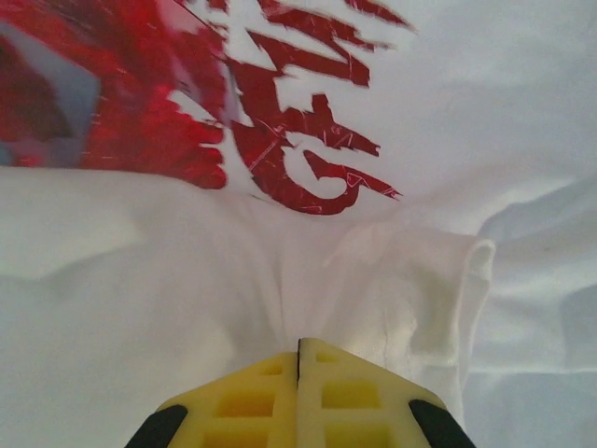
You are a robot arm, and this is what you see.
Are the camera and the cloth seen at (140, 262) separated by more than 24 cm? (Y/N)

N.

Tell me the distance between point (398, 46) and the cloth seen at (140, 262). Use cm.

~12.8 cm.

please estimate depth for point (456, 182)
Use cm.

~14.6 cm.

Camera-to-point (483, 212) range? Use cm.

~14.7 cm.

At what distance from the camera does point (398, 46) appear? Use cm.

~14.4 cm.

Check: point (182, 385) nearer than 6 cm to camera? (Y/N)

N.

Depth reading at point (138, 300)? Use cm.

~12.9 cm.

Estimate depth: point (290, 138). Use cm.

~14.1 cm.

